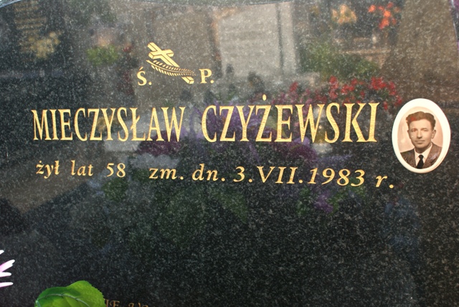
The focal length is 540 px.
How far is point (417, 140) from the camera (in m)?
0.797
